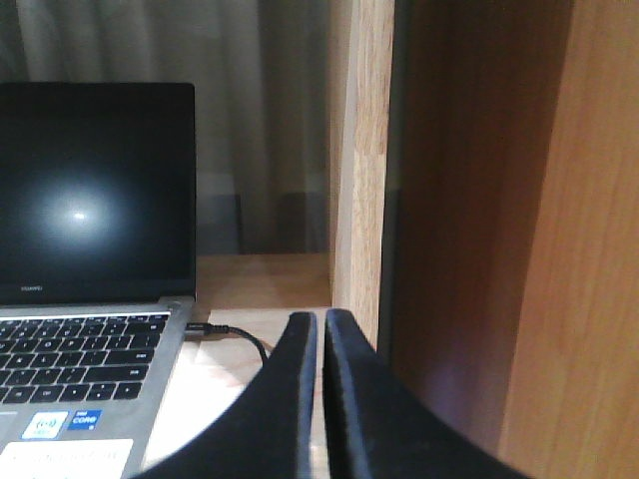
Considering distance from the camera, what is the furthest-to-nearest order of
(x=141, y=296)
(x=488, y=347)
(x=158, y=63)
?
(x=158, y=63) → (x=141, y=296) → (x=488, y=347)

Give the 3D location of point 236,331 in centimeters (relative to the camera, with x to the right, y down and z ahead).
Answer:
(-8.1, 9.7, 45.4)

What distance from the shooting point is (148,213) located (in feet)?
1.62

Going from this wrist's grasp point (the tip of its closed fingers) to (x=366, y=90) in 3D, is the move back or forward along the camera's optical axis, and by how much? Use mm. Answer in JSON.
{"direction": "forward", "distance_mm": 133}

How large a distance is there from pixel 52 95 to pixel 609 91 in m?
0.49

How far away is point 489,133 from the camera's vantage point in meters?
0.44

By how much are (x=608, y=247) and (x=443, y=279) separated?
0.27 m

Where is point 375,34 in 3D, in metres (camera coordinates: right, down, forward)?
(0.025, -0.093, 0.243)

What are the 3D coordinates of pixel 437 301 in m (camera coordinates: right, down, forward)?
(0.134, 0.090, 0.588)

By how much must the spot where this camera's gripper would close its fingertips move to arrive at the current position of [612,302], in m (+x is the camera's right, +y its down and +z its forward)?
(0.175, 0.017, 0.185)

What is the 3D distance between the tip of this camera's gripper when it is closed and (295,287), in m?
0.42

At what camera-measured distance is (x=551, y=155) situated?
1.084 feet

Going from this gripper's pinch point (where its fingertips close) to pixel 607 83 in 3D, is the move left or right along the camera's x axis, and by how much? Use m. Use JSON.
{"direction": "right", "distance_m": 0.160}

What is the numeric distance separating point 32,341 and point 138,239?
0.13m

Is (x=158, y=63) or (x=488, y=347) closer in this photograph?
(x=488, y=347)

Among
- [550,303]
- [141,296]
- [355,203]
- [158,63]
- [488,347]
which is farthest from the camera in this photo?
[158,63]

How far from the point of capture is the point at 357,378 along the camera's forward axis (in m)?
0.09

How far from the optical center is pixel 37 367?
0.40 m

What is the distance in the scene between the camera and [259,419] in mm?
72

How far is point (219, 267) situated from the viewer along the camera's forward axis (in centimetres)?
58.5

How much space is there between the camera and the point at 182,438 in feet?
1.14

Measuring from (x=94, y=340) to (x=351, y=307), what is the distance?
0.26m

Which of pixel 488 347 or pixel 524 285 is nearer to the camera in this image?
pixel 524 285

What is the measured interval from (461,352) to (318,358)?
0.20 metres

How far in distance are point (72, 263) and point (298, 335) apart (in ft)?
1.50

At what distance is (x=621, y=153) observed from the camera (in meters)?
0.28

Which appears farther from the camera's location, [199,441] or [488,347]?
[488,347]
